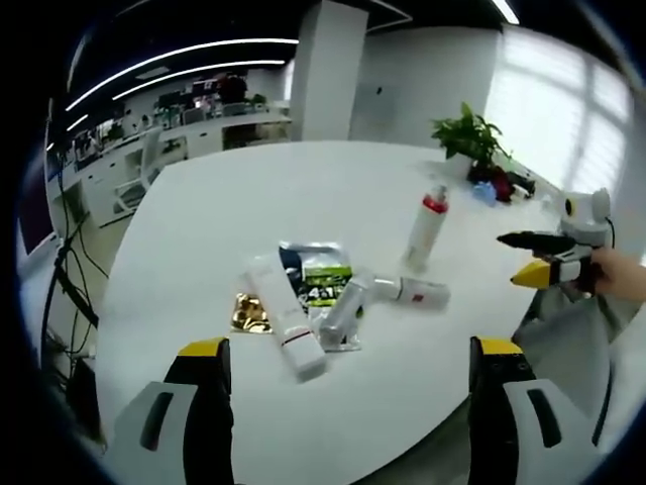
i need the depth for point (226, 317)
[meters] Format: JSON
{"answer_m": 0.248}
how much further back is point (332, 172) compared to point (360, 413)
[meters] Format: JSON
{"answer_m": 0.509}
does point (319, 120) sit further than 4.4 meters away from the lens
Format: JSON
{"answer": false}
What distance is point (366, 182) from the camera at? [meters] Format: JSON
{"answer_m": 0.656}
camera to point (470, 296) distance pls
[meters] Format: JSON
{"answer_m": 0.332}
Give me the depth of point (183, 192). [meters] Format: JSON
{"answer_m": 0.501}
